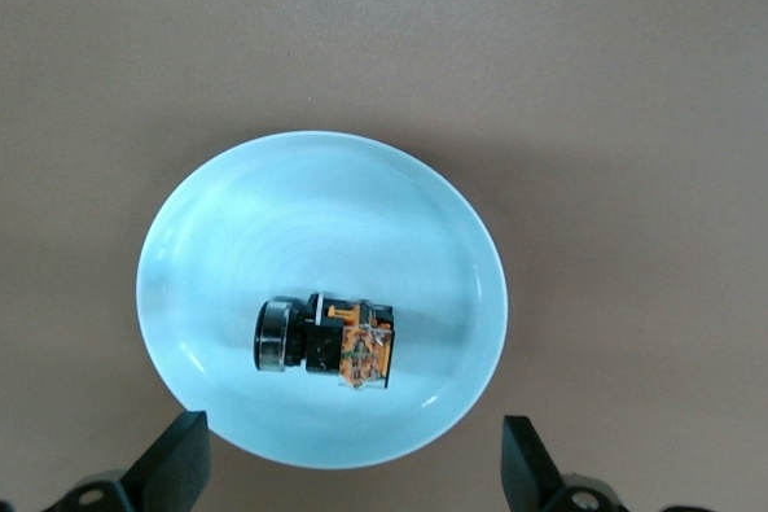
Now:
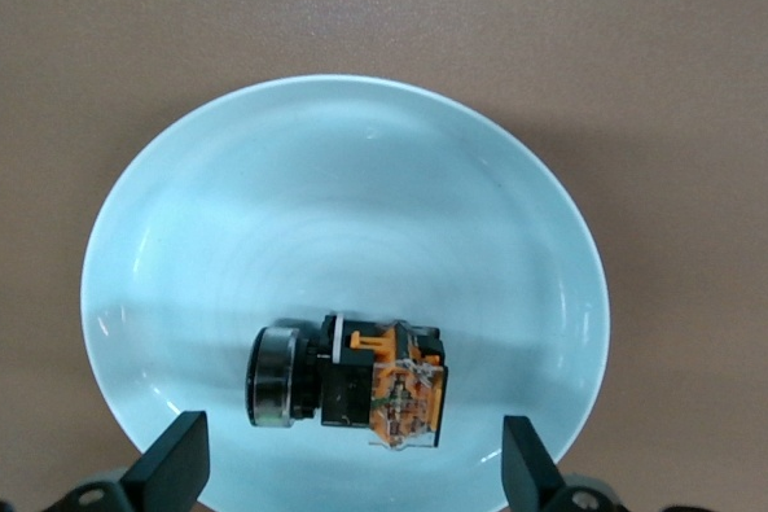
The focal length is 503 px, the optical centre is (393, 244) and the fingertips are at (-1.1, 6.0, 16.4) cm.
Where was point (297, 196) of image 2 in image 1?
[293, 209]
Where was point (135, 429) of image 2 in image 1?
[168, 376]
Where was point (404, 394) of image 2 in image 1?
[364, 349]
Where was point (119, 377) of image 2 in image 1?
[160, 336]
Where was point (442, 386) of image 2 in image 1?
[390, 344]
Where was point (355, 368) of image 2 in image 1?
[331, 329]
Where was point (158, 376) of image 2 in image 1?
[188, 334]
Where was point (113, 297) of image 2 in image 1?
[158, 277]
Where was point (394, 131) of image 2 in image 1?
[363, 166]
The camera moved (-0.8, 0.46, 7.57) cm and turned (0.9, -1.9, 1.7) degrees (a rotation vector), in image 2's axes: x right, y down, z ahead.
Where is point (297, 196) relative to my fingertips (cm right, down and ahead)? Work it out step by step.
Match in image 1: (293, 209)
Lens distortion: small
Without the rotation = (293, 209) rotated by (-0.9, 1.9, -1.7) degrees = (309, 220)
Parallax in y = 220 - 196 = 24 px
Pixels from centre = 220 - 244 = -24 px
Depth = (focal length · move down - pixels from centre · move ahead) / parallax = (503 · 0.46 - (-24) · 7.57) / 24 = (231.38 - (-181.68)) / 24 = 413.06 / 24 = 17.2 cm
Right of the camera = (x - centre x) · depth / focal length = (297 - 393) · 17.2 / 503 = -3.3 cm
Down from the camera = (y - centre y) · depth / focal length = (196 - 244) · 17.2 / 503 = -1.6 cm
From the fingertips = (right, down, depth) - fingertips = (-3.3, -1.6, 17.2) - (-1.1, 6.0, 16.4) = (-2.2, -7.6, 0.8) cm
Would closing now pinch that exact spot? no
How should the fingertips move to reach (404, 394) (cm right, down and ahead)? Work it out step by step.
Match in image 1: (364, 349)
Lens distortion: small
Without the rotation = (364, 349) rotated by (-0.9, 1.9, -1.7) degrees = (384, 358)
Parallax in y = 358 - 394 = -36 px
Pixels from centre = 358 - 244 = 114 px
Depth = (focal length · move down - pixels from centre · move ahead) / parallax = (503 · 0.46 - 114 · 7.57) / (-36) = (231.38 - 862.98) / (-36) = -631.6 / (-36) = 17.5 cm
Right of the camera = (x - centre x) · depth / focal length = (404 - 393) · 17.5 / 503 = 0.4 cm
Down from the camera = (y - centre y) · depth / focal length = (394 - 244) · 17.5 / 503 = 5.2 cm
From the fingertips = (right, down, depth) - fingertips = (0.4, 5.2, 17.5) - (-1.1, 6.0, 16.4) = (1.5, -0.8, 1.1) cm
Would closing now pinch that exact spot? maybe
